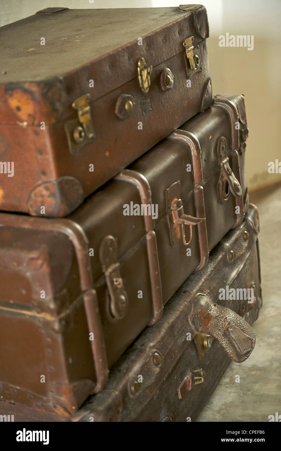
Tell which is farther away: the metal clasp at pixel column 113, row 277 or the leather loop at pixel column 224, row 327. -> The leather loop
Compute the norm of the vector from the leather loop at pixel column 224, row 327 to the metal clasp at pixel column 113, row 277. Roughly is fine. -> 9 inches
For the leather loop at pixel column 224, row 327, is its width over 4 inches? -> Nope
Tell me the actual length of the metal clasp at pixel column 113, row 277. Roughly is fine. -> 4 inches
